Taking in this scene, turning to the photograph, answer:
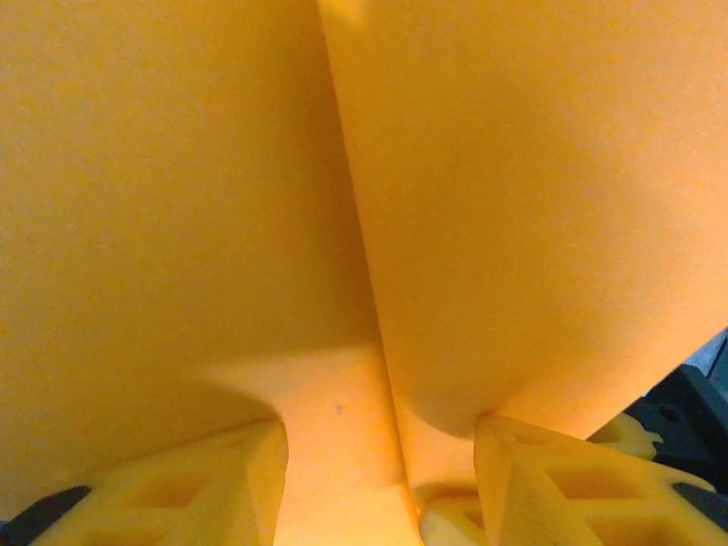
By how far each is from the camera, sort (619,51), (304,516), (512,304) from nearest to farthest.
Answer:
(619,51) → (512,304) → (304,516)

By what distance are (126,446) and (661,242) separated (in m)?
0.093

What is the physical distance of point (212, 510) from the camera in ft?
0.192

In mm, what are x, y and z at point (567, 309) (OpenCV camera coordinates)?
(36, 7, 80)

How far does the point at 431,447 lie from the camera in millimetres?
106

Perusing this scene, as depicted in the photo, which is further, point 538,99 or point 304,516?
point 304,516

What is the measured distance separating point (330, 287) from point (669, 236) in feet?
0.190

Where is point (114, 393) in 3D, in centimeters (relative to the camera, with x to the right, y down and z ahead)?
(-3.9, 1.8, 6.7)

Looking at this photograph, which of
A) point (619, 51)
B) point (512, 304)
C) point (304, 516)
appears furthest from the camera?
point (304, 516)

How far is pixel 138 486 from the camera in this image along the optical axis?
6.6cm

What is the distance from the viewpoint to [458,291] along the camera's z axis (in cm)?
7.7

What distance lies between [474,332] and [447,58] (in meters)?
0.048

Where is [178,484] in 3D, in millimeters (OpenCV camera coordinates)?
(-31, 34, 71)

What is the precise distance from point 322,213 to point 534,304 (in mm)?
41

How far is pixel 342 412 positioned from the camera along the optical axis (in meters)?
0.100

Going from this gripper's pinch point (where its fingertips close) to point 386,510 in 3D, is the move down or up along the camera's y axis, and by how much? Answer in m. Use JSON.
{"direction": "down", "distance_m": 0.033}

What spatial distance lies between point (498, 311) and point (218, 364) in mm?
50

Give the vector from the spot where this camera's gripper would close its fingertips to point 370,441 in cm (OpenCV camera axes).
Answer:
(-0.1, 0.7, 1.7)

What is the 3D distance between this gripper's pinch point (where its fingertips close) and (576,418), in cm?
4.6

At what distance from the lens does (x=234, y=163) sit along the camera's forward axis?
0.216ft

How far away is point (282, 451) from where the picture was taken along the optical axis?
9.1 centimetres

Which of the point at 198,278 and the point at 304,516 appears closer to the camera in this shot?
the point at 198,278

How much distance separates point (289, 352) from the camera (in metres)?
0.085

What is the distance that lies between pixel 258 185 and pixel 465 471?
8.8 centimetres

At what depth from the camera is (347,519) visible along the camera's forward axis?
0.118m

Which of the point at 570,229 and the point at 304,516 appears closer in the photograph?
the point at 570,229

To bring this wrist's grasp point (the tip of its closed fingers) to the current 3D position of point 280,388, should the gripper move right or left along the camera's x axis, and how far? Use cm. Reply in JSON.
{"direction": "left", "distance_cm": 1.9}
